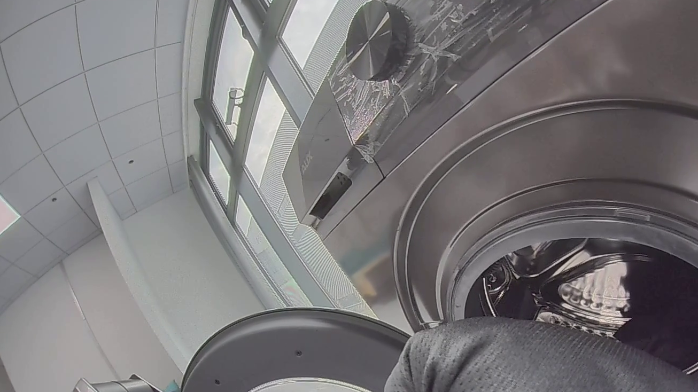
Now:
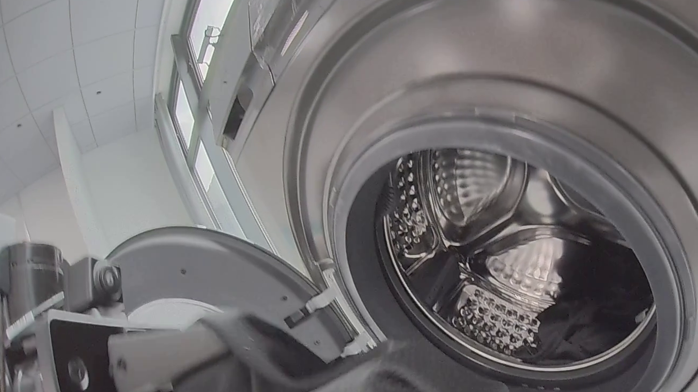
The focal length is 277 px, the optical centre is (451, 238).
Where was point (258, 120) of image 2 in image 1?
[359, 206]
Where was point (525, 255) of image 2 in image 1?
[598, 280]
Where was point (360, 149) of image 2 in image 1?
[488, 236]
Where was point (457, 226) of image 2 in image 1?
[528, 260]
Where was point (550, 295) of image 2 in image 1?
[621, 310]
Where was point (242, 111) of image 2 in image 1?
[337, 195]
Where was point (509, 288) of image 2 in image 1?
[583, 310]
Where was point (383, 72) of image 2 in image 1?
[512, 172]
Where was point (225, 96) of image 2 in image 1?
[311, 182]
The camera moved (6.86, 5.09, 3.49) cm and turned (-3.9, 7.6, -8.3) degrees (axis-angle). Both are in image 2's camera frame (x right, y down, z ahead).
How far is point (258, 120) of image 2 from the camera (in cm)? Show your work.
In image 1: (359, 206)
Lens distortion: too large to triangulate
Depth by eye ≈ 23.8 cm
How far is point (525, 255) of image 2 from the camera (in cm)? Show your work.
In image 1: (598, 280)
Lens distortion: too large to triangulate
Depth by eye ≈ 51.7 cm
